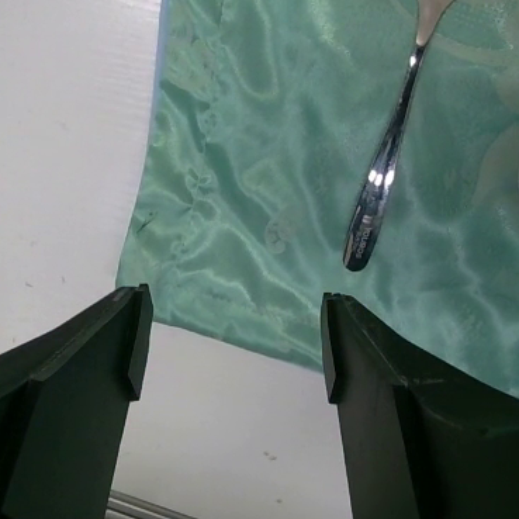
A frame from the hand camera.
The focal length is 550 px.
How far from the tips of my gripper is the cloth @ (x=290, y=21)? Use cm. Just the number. 14.8
